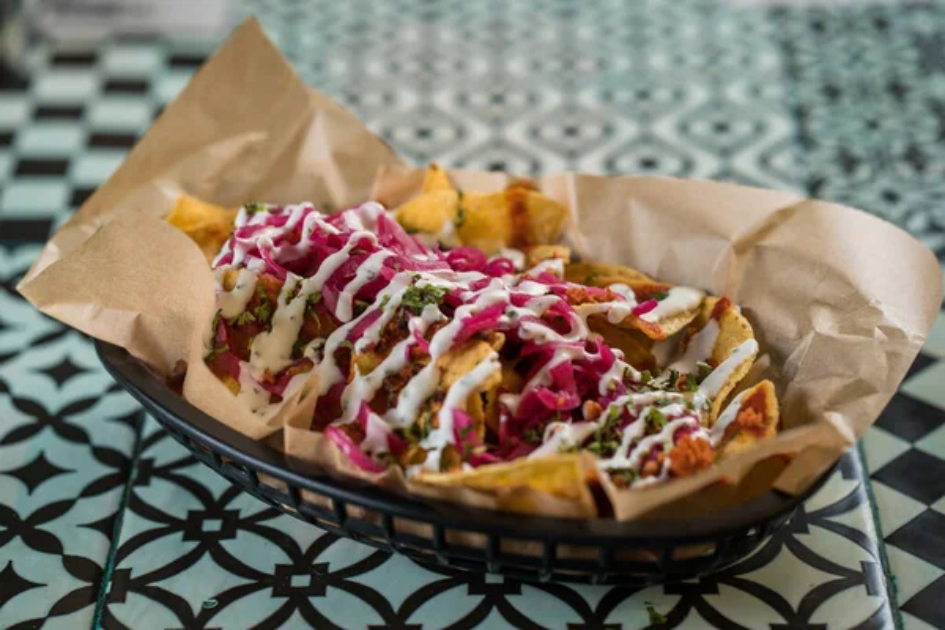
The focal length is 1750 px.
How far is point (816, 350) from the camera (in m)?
0.592
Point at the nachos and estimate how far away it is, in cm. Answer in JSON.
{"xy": [476, 342], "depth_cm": 55.9}
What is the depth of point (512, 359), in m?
0.576
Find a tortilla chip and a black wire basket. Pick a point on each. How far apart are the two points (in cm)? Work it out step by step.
Tortilla chip: pixel (526, 476), depth ≈ 51.7 cm
Black wire basket: pixel (462, 525), depth ≈ 51.5 cm
Gap in the image plane ≈ 2.4 cm
Depth gap = 51.7 - 51.5 = 0.2 cm
Distance = √(gap in the image plane² + depth gap²) = √(2.4² + 0.2²) = 2.4 cm
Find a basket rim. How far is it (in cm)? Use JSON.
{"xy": [435, 509], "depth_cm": 52.0}
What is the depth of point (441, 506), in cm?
52.1
